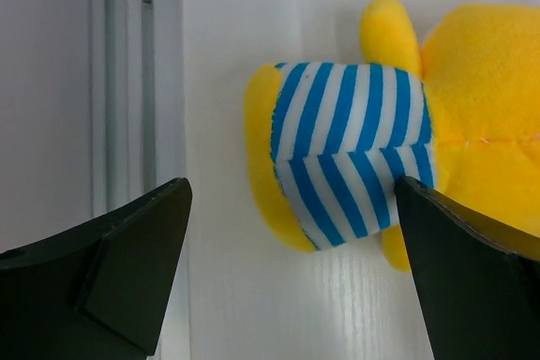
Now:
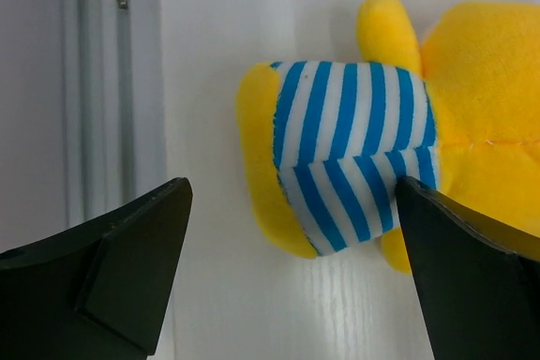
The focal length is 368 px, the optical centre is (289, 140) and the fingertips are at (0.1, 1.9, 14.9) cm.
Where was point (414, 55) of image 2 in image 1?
[414, 57]
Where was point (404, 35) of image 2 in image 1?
[405, 37]
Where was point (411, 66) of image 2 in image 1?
[410, 67]
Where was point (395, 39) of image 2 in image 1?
[396, 41]
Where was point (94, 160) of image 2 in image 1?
[117, 153]
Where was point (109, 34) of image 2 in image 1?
[133, 28]
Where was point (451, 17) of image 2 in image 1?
[450, 20]
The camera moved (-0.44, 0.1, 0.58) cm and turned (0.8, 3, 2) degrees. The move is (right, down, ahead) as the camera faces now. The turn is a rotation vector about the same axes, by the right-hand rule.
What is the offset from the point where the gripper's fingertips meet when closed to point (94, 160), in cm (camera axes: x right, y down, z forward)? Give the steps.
Match in image 1: (117, 153)
Lens distortion: small
Without the rotation = (117, 153) rotated by (-0.8, -3, -2) degrees = (93, 165)
Parallax in y = 165 - 160 = 5 px, too small to triangulate
Depth ≈ 22.2 cm
Right of the camera = (x - centre x) × depth / focal length = (94 - 289) × 22.2 / 368 = -11.8 cm
Down from the camera = (y - centre y) × depth / focal length = (160 - 140) × 22.2 / 368 = 1.2 cm
From the fingertips = (right, down, depth) - fingertips = (-11.8, 1.2, 22.2) - (0.1, 1.9, 14.9) = (-11.9, -0.7, 7.3) cm
Between the fingers? no
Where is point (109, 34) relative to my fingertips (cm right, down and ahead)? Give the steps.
Match in image 1: (133, 28)
Lens distortion: small
Without the rotation = (133, 28) rotated by (-0.8, -3, -2) degrees = (107, 37)
Parallax in y = 37 - 34 = 3 px, too small to triangulate
Depth ≈ 22.8 cm
Right of the camera ≈ -11.3 cm
Down from the camera ≈ -6.7 cm
From the fingertips = (right, down, depth) - fingertips = (-11.3, -6.7, 22.8) - (0.1, 1.9, 14.9) = (-11.4, -8.6, 7.9) cm
Between the fingers? no
